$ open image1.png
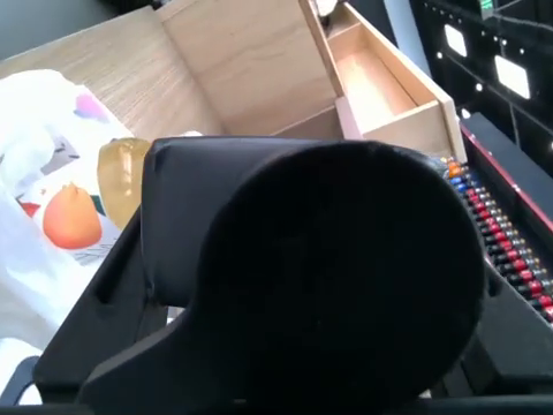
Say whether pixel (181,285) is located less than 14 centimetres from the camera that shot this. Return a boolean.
True
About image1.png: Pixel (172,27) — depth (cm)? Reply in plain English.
Pixel (172,27) sits about 71.1 centimetres away.
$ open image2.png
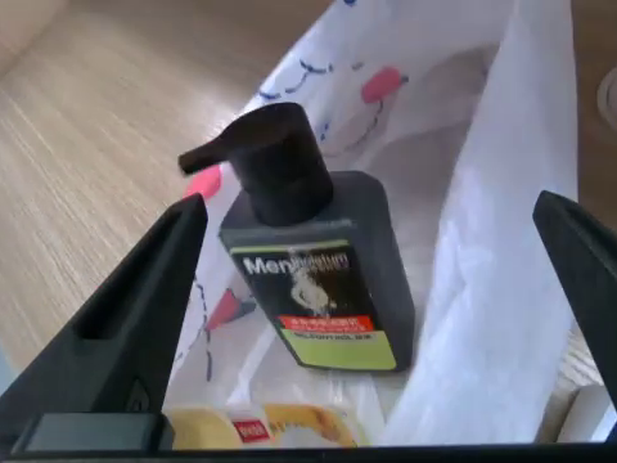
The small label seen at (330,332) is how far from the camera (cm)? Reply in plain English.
18.9 centimetres from the camera.
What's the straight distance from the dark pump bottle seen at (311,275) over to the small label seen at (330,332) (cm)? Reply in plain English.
Around 3.6 centimetres.
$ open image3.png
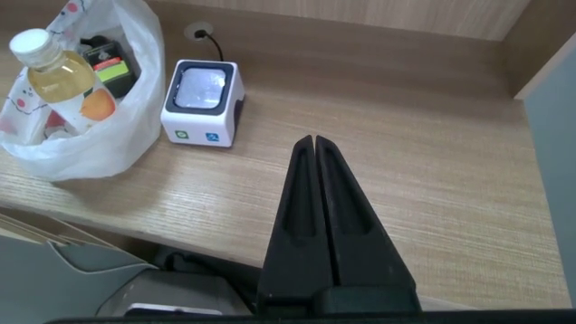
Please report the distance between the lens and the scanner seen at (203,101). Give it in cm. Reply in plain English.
42.8 centimetres, roughly.
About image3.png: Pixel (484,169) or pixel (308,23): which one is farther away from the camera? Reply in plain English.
Pixel (308,23).
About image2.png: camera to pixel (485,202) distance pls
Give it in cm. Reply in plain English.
Roughly 16.2 centimetres from the viewpoint.
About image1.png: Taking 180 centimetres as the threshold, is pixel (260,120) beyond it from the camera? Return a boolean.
False
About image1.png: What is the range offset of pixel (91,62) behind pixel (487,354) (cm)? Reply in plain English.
Something like 37.7 centimetres.
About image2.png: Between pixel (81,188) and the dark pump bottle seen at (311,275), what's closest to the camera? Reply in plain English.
Pretty sure it's the dark pump bottle seen at (311,275).
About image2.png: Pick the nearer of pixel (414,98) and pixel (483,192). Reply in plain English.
Pixel (483,192) sits closer.
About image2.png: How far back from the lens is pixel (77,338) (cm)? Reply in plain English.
The depth is 7.8 centimetres.
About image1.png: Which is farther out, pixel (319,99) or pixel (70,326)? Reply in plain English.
Pixel (319,99) is deeper.
